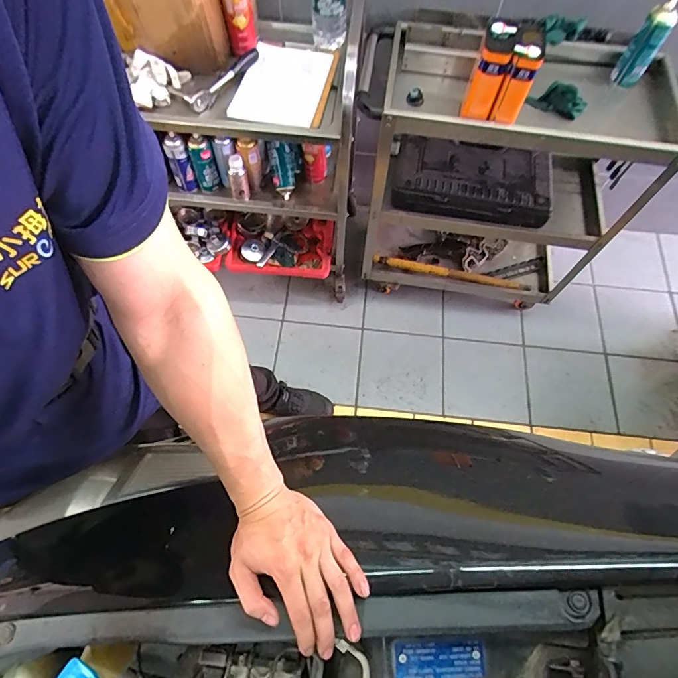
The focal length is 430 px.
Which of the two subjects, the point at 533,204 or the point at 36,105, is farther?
the point at 533,204

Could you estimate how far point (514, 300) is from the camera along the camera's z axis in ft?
5.346

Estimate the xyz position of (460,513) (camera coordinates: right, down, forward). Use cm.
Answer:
(17.5, 25.2, 62.3)

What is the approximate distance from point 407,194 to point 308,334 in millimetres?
626

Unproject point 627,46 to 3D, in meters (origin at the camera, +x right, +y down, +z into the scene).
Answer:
(0.679, -0.690, 1.013)

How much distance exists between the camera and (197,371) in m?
0.375

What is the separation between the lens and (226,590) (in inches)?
18.70

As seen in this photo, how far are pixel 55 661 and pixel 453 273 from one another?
1471 mm

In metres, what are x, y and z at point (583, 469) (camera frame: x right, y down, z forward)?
(0.367, 0.195, 0.645)

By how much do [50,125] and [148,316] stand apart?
14.6cm

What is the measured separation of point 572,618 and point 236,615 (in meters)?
0.354

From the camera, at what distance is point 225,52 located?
1116 mm

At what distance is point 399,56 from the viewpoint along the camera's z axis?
3.526 feet

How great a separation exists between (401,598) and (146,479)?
0.386 metres

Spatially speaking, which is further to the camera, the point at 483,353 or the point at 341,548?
the point at 483,353

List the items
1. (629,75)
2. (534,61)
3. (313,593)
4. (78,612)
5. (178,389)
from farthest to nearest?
(629,75), (534,61), (78,612), (313,593), (178,389)

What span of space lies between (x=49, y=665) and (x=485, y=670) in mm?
598

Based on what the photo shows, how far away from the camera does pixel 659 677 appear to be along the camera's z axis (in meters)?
0.463

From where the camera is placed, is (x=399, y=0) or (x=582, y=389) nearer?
(x=399, y=0)

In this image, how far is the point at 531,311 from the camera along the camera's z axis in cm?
166.2

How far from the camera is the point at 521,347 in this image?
5.334ft

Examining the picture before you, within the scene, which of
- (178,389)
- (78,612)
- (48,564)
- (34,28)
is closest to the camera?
(34,28)

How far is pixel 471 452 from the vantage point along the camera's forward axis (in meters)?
0.683
